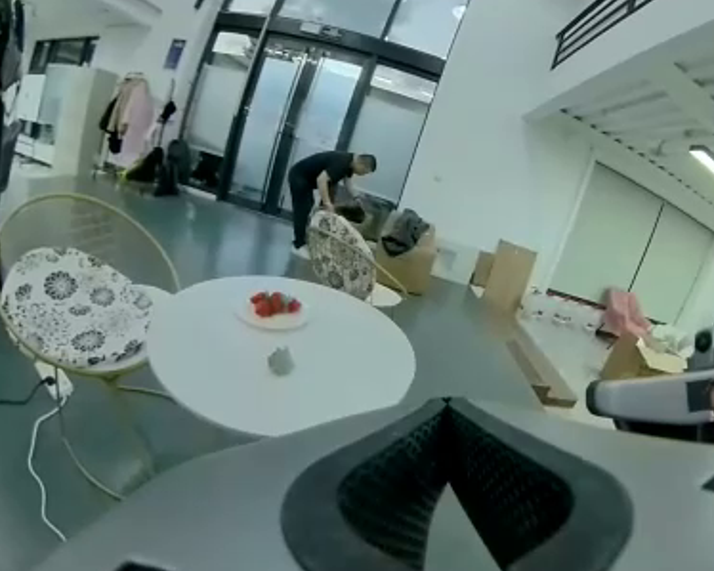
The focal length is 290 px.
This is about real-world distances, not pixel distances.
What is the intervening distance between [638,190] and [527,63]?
257.4 cm

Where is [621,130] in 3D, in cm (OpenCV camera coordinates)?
(313.3, -191.6, 224.8)

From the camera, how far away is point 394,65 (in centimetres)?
324.3

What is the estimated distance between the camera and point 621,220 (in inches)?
119.58

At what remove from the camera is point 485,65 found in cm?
275.7

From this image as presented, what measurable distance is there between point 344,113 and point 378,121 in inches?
19.40

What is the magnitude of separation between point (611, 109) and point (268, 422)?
12.381 ft

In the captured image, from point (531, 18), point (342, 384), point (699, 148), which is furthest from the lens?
point (531, 18)

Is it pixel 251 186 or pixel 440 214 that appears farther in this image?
pixel 251 186

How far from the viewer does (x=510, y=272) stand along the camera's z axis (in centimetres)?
341.8

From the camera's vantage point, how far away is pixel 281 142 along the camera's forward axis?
12.761 feet

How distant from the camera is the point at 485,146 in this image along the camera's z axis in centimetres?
309.8

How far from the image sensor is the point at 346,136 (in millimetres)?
3669

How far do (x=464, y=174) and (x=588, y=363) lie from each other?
9.222 ft

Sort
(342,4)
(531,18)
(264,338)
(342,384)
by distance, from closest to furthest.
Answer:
(342,384), (264,338), (531,18), (342,4)

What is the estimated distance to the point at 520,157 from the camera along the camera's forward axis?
9.994 feet

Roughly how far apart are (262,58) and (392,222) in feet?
10.54

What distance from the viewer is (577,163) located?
289.4 centimetres

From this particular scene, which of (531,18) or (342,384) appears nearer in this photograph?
(342,384)

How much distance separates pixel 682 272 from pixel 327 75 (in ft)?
22.21

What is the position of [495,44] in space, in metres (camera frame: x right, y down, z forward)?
(1.561, -3.072, 2.628)

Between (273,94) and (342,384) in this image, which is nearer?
(342,384)

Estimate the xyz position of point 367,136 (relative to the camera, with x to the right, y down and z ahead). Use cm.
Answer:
(6.7, -199.5, 363.2)
